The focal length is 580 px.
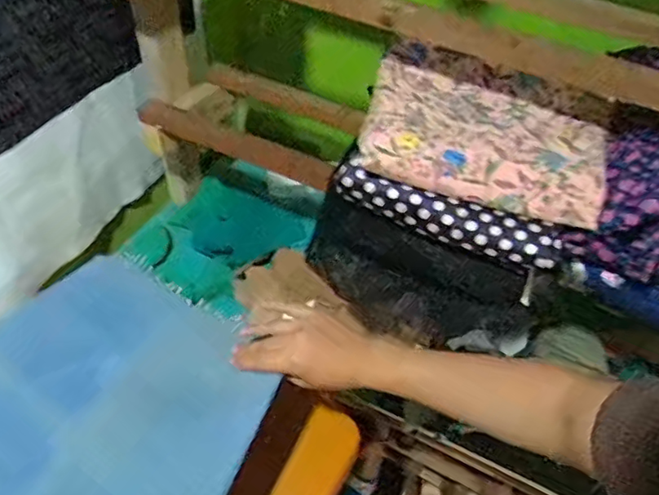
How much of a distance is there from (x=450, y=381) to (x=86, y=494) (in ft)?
1.185

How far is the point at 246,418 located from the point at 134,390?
0.161 meters

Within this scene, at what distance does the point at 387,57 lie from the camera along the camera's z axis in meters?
0.667

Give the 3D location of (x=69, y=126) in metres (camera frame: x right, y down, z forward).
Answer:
(-0.381, -0.177, 0.848)

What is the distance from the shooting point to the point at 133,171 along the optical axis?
3.292ft

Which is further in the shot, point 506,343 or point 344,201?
point 506,343

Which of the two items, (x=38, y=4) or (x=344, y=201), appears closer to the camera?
(x=344, y=201)

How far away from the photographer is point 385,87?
2.072ft

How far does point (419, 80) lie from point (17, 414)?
1.911ft

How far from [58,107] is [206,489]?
1.916ft

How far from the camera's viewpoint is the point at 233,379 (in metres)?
0.564

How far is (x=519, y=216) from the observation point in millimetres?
574

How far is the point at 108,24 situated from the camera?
808 millimetres

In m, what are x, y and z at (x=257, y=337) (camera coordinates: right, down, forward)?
(-0.072, 0.090, 0.578)

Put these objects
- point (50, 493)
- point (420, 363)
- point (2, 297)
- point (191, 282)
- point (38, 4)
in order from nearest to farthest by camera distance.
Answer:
point (420, 363) → point (50, 493) → point (38, 4) → point (2, 297) → point (191, 282)

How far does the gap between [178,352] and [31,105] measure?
1.338 ft

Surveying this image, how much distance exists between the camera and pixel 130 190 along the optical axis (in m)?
1.015

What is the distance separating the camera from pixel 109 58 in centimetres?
83.9

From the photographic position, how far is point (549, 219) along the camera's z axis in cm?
56.9

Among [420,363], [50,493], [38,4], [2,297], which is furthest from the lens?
[2,297]

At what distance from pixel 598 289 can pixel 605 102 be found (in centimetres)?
19.4

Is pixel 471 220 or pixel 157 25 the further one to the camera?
pixel 157 25

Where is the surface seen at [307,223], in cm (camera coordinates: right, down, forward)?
(-3.9, -4.2, 101.5)
